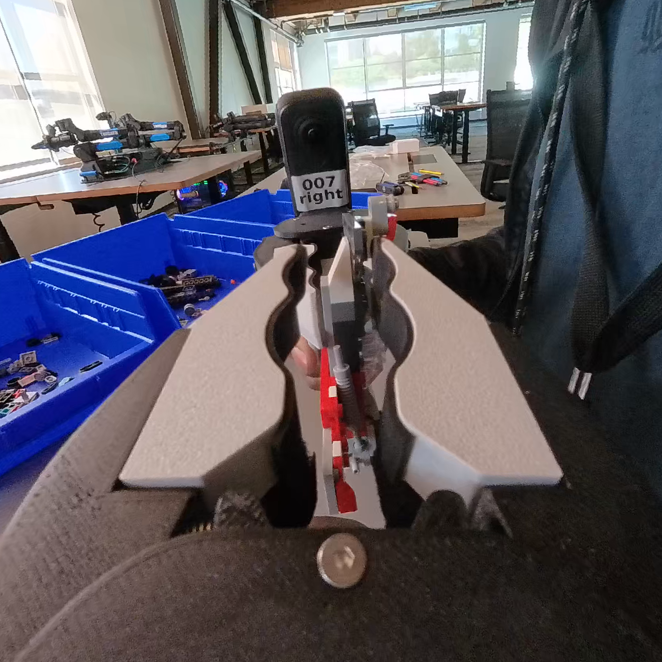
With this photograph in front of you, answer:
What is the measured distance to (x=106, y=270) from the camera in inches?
24.65

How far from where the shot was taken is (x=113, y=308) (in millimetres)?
441

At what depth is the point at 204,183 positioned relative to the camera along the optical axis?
3667 millimetres

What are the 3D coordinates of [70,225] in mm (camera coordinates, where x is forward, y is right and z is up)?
(3407, -2216, 926)

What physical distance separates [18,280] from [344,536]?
0.655 metres

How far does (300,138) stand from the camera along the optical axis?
0.250 meters

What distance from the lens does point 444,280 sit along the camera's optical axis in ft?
1.088

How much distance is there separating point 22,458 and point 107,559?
39.2 cm

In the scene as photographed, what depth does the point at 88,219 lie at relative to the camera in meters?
3.588

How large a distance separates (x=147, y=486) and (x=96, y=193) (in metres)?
2.132

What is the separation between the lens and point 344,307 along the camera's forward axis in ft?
0.449

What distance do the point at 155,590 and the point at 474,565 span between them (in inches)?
1.52

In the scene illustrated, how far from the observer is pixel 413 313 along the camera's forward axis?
9.7 centimetres

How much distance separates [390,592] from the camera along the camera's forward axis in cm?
5.1

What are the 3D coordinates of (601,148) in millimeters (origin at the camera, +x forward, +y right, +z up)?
(154, 111, 76)

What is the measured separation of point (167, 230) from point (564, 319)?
654mm

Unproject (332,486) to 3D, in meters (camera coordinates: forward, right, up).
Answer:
(0.166, 0.001, -0.059)
